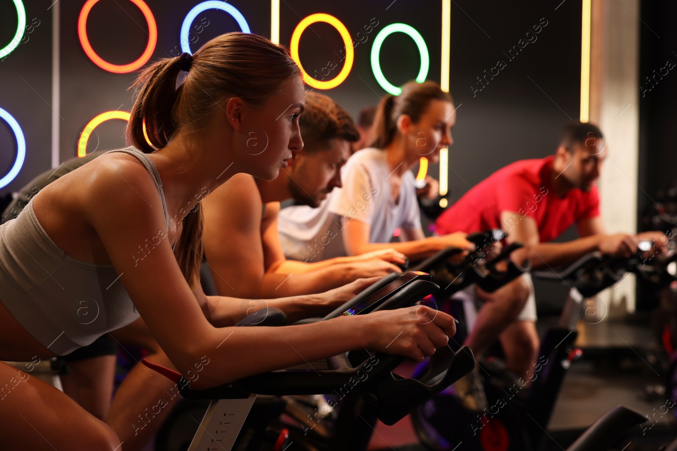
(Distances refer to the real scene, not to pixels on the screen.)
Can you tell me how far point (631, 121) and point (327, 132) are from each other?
4.80 meters

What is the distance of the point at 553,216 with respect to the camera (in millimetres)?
3301

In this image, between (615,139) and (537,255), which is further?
(615,139)

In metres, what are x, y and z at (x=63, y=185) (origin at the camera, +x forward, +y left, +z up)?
(1.02, 0.50, 0.07)

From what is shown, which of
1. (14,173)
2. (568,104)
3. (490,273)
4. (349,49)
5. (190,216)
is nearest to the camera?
(190,216)

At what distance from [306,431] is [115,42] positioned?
7.09 feet

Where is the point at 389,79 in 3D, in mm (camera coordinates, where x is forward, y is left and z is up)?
(4027, -364, 1046)

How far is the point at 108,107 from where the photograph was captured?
3061 mm

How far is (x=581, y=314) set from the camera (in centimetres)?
287

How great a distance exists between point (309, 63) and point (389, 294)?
2667 millimetres

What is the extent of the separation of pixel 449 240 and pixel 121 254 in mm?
1518

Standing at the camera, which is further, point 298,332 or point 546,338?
point 546,338

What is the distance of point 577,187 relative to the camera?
3.28m

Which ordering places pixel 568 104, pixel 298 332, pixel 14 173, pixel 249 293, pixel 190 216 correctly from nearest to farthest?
1. pixel 298 332
2. pixel 190 216
3. pixel 249 293
4. pixel 14 173
5. pixel 568 104

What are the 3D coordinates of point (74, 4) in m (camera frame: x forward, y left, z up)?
(2.90, 1.36, 1.14)

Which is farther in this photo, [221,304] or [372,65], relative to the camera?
[372,65]

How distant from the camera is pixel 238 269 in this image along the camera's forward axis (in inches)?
65.2

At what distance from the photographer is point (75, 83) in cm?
301

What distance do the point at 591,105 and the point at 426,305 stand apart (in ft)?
17.5

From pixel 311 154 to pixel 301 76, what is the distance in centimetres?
80

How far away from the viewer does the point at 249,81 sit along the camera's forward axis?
1125 mm

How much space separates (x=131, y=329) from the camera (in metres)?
1.59

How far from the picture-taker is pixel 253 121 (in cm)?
114
